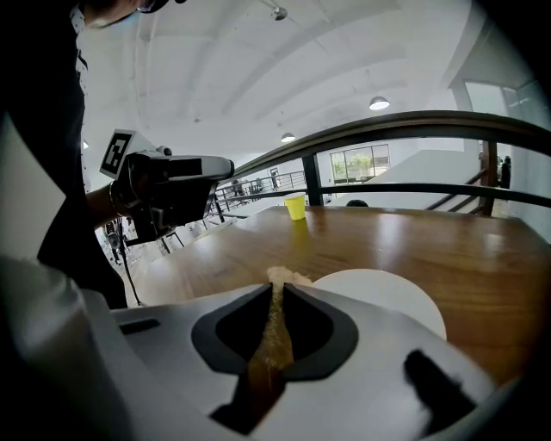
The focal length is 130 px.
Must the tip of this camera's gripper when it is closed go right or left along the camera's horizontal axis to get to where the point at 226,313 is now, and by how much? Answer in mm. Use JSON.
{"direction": "left", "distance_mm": 21}

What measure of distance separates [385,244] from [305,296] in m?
0.202

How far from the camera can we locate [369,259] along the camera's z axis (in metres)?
0.168

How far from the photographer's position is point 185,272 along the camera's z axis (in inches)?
9.67

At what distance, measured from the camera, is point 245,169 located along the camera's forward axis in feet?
2.696

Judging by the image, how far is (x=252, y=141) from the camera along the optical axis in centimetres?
427.3

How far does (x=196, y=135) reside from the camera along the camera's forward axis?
3.135 metres

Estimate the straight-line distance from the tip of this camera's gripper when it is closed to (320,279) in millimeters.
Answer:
79

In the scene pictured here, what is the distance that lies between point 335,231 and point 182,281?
1.154 ft

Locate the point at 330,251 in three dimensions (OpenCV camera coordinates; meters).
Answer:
(0.093, 0.059, 0.219)

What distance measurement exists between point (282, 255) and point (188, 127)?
4507 mm

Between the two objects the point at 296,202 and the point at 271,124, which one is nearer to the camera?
the point at 296,202

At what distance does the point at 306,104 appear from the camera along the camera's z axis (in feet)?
11.352

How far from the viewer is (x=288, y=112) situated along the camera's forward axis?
3.701 metres

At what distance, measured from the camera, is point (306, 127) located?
4.562 metres

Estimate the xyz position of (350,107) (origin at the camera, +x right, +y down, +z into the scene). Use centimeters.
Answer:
(258.2, -396.0, 338.2)

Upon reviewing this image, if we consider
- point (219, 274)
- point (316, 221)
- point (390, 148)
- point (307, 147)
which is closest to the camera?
point (219, 274)

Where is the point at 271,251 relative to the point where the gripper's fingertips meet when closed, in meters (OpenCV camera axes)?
(-0.007, 0.017, 0.160)

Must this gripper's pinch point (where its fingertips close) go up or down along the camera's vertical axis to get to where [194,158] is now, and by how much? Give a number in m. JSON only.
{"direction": "up", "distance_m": 0.121}

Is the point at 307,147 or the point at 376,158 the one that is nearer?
the point at 307,147

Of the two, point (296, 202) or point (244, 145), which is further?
point (244, 145)

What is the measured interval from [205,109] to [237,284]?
438.7 cm

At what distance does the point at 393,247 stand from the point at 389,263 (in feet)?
0.141

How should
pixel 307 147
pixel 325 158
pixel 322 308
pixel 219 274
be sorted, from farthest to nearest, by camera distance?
pixel 325 158
pixel 307 147
pixel 219 274
pixel 322 308

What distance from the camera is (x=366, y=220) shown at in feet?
0.951

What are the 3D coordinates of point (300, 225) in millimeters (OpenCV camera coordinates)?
(64, 20, 362)

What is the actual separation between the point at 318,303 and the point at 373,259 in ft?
0.502
